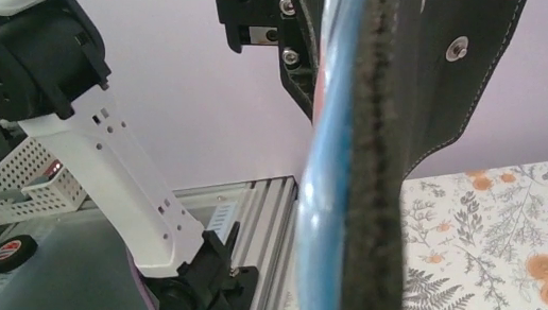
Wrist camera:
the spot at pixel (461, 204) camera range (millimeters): 627
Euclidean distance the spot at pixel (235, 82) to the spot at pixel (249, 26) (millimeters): 551
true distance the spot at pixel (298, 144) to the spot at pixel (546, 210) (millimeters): 398
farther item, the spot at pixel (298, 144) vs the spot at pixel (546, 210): spot at pixel (298, 144)
